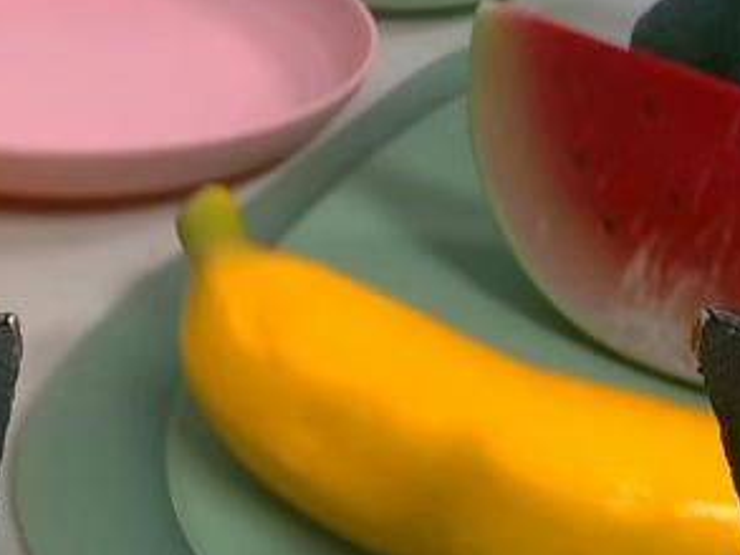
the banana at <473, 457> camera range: 6 in
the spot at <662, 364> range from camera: 9 in
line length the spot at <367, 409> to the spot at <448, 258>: 4 in
